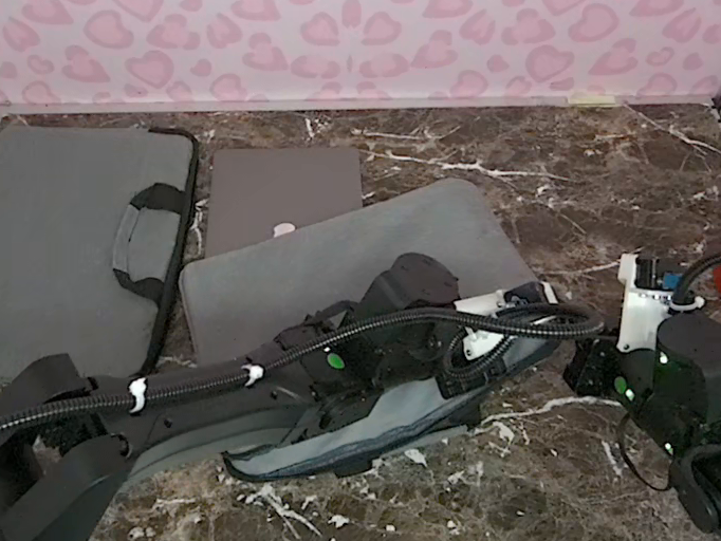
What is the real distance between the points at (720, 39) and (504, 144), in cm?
36.1
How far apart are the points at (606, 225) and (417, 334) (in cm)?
56.2
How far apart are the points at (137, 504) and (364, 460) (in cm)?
25.0
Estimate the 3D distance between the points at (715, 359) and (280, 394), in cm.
34.1
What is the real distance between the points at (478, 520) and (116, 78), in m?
0.81
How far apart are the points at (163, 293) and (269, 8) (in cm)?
43.3
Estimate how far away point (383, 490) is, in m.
0.86
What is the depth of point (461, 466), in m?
0.88
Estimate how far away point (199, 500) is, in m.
0.86
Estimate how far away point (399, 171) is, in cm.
115.4
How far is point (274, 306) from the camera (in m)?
0.95
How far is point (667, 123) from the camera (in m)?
1.21
